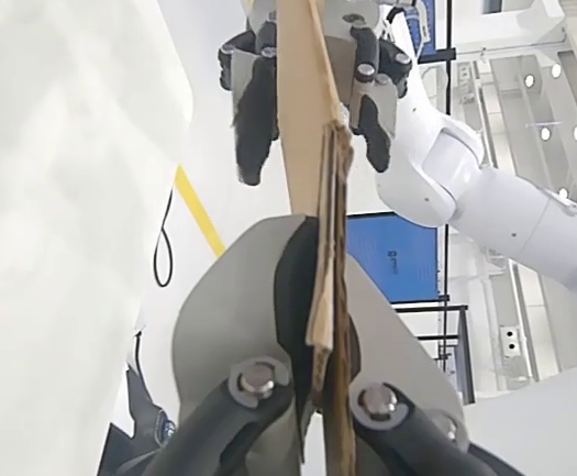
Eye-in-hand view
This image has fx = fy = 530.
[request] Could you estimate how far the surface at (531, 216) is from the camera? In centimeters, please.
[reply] 56.9 cm
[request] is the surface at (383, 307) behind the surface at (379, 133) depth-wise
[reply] no
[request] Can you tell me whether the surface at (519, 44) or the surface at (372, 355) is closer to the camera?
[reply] the surface at (372, 355)
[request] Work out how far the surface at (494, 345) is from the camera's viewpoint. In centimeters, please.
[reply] 517.4 cm
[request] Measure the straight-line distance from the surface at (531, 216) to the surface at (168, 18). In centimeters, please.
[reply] 187.2 cm
